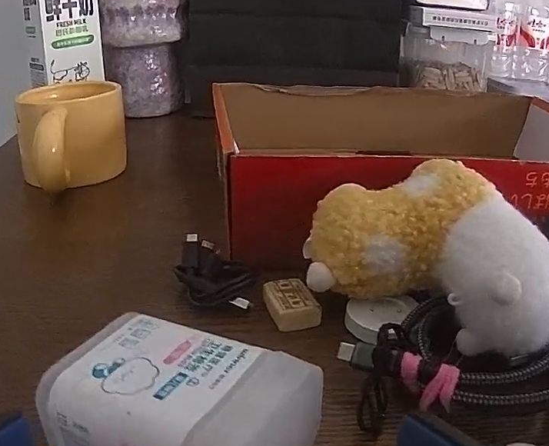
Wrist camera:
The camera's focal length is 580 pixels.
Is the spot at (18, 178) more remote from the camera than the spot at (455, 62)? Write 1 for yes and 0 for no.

0

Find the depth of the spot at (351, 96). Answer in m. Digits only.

0.530

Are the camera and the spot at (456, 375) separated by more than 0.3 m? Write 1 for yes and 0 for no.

0

